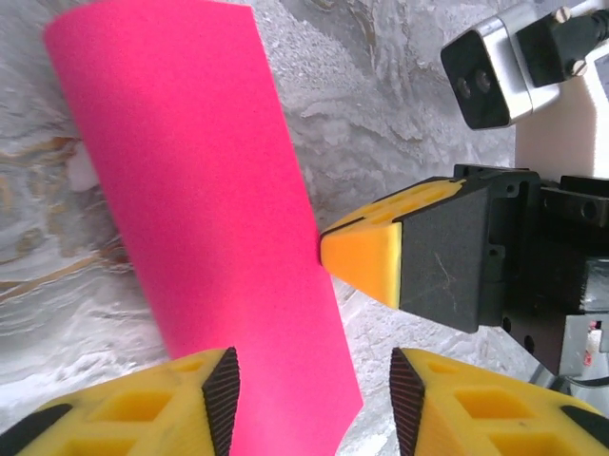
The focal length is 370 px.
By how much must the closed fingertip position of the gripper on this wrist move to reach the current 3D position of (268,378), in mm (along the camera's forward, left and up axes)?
(56, 17, -25)

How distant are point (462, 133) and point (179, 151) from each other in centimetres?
28.0

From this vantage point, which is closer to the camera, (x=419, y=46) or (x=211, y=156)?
(x=211, y=156)

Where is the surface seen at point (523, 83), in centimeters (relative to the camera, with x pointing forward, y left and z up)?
(14.1, -8.2, 5.6)

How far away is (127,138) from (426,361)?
11.0cm

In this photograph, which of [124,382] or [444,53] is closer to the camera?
[124,382]

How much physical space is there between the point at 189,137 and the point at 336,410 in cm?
13.6

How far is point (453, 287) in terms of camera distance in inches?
5.70

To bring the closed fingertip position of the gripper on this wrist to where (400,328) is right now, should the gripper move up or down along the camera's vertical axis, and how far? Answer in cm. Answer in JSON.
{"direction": "down", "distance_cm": 3.2}

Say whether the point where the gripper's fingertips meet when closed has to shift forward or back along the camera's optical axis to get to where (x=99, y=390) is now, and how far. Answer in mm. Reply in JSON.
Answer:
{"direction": "back", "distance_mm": 26}

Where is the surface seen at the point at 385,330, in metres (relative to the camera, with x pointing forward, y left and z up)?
(0.240, -0.049, -0.065)

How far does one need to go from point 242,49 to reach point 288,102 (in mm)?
65

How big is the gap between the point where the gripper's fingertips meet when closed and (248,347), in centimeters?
5.7

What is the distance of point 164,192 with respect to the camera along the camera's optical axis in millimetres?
125

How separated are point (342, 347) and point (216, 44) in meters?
0.140

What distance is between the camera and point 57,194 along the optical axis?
13.0cm

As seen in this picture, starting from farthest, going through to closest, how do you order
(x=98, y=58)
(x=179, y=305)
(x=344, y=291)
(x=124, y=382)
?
(x=344, y=291), (x=179, y=305), (x=98, y=58), (x=124, y=382)

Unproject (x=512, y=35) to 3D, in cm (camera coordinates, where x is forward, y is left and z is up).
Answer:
(13.6, -7.5, 7.1)

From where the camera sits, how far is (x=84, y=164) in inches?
5.34

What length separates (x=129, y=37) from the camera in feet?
0.376

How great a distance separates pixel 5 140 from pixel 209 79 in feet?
0.228

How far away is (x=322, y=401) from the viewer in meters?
0.166

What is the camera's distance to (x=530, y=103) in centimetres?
14.3

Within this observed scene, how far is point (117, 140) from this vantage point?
121mm

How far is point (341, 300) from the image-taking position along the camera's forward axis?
0.216 m

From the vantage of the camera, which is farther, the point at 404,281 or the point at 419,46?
the point at 419,46

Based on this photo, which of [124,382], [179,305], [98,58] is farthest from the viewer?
[179,305]
